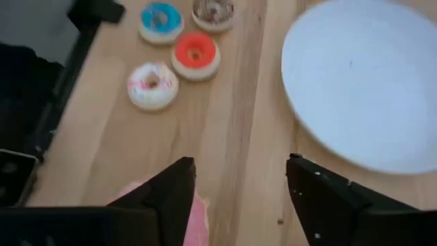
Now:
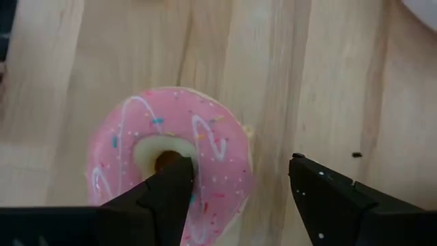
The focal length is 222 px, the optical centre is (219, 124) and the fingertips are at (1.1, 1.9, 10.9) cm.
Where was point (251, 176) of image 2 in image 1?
[208, 237]
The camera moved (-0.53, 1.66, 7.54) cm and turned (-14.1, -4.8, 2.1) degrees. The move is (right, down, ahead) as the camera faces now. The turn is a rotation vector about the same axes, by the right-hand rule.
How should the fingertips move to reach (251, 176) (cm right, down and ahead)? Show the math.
Same point in image 1: (208, 237)
Lens distortion: small
Corrected for the turn = (208, 237) rotated by (14.1, 4.8, -2.1) degrees = (230, 175)
Parallax in x = 230 - 251 = -21 px
Pixels from centre = 230 - 219 = 11 px
Depth = (focal length * move right - pixels from centre * move ahead) / parallax = (222 * (-0.53) - 11 * 7.54) / (-21) = (-117.66 - 82.94) / (-21) = -200.6 / (-21) = 9.6 cm
Right of the camera = (x - centre x) * depth / focal length = (251 - 219) * 9.6 / 222 = 1.4 cm
Down from the camera = (y - centre y) * depth / focal length = (176 - 124) * 9.6 / 222 = 2.2 cm
From the fingertips = (right, down, depth) - fingertips = (1.4, 2.2, 9.6) - (1.1, 1.9, 10.9) = (0.3, 0.3, -1.3) cm
Between the fingers? yes
